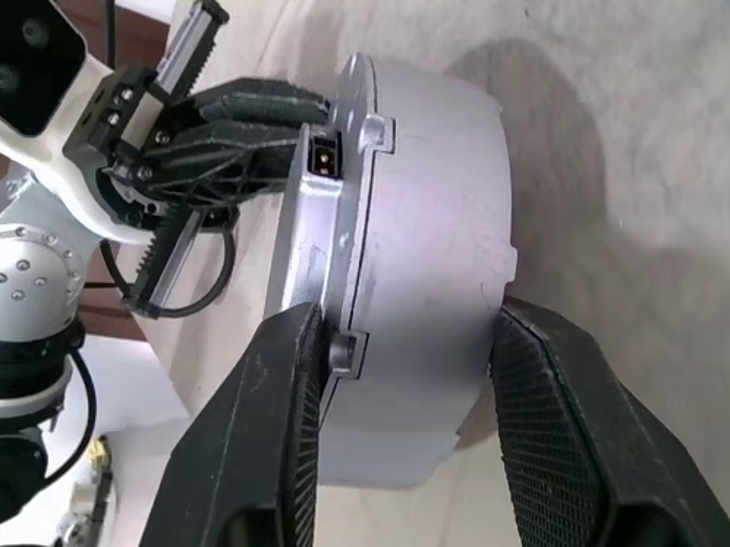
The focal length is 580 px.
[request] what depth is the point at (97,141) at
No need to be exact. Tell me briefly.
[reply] Somewhere near 17 cm.
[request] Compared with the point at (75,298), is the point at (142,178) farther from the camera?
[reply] No
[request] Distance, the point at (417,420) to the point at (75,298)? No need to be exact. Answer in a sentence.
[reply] I get 24 cm.
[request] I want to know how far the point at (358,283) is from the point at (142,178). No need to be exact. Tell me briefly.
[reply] Straight line: 11 cm.
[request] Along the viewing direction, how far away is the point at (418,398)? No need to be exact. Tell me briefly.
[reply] Estimated at 9 cm.
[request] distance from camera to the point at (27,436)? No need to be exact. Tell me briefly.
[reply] About 30 cm from the camera.
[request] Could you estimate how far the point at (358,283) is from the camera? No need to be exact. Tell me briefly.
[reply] Somewhere near 9 cm.
